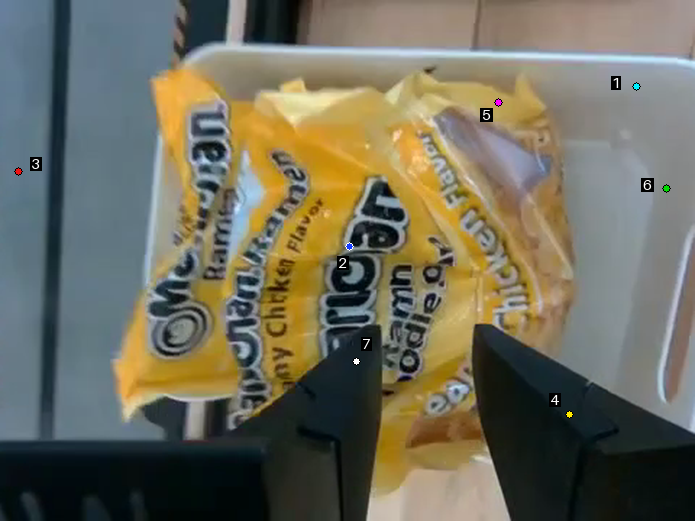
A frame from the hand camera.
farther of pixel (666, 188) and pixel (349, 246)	pixel (666, 188)
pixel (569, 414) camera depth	0.06 m
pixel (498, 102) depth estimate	0.15 m
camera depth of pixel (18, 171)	1.60 m
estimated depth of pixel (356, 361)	0.08 m
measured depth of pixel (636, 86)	0.14 m
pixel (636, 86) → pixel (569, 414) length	0.13 m
